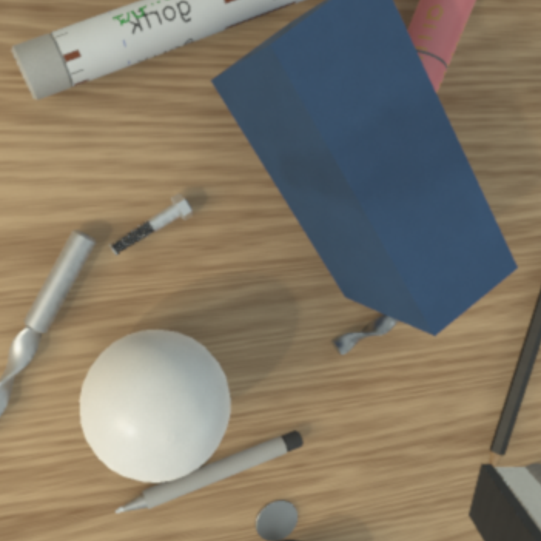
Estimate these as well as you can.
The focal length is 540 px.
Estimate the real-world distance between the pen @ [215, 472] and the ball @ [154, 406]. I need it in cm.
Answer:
8.1 cm
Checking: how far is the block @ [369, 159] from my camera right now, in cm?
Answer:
17.7 cm
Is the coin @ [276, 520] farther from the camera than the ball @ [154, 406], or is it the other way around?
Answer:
The coin
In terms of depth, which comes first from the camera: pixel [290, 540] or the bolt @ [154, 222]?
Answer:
The bolt @ [154, 222]
